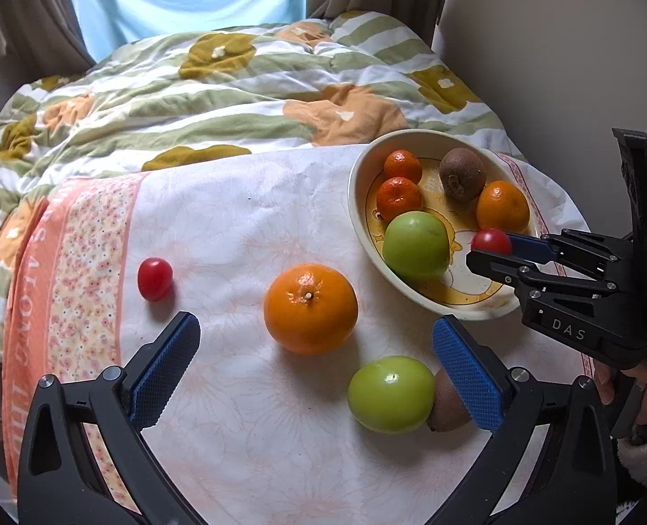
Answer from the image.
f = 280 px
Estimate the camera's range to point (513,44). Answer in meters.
About 0.537 m

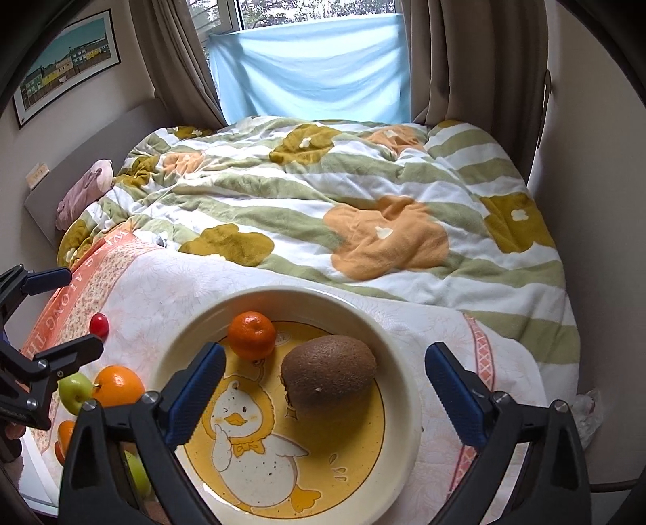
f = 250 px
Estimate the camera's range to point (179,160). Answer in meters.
About 0.876 m

